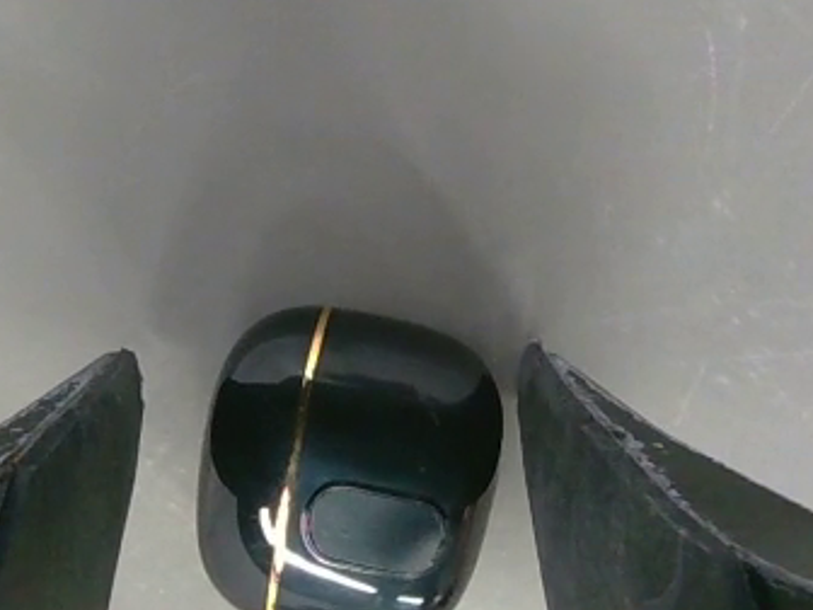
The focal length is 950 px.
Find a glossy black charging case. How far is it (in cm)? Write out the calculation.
Position in the image: (354, 473)
Edge pixels: (203, 446), (490, 504)
Size in the image = √((490 − 203)² + (504 − 446)²) = 293 px
True size ≈ 4.3 cm
Distance from the camera = focal length × true size ÷ size in the image = 950 × 4.3 ÷ 293 = 13.9 cm
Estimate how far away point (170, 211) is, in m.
0.15
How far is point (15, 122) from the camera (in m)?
0.15
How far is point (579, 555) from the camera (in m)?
0.11
